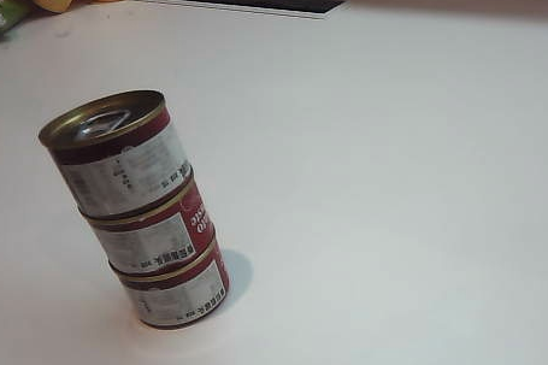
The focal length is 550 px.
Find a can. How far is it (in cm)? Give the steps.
Pixel: (116, 148)
Edge pixels: (64, 177), (174, 133)
Apparent size = sqrt((174 - 64)**2 + (177 - 133)**2) = 118 px
Real size ~ 4.8 cm
Distance from the camera = focal length * real size / apparent size = 550 * 4.8 / 118 = 22.4 cm
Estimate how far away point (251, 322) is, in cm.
28.0
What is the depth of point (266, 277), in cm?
30.5
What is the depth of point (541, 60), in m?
0.493
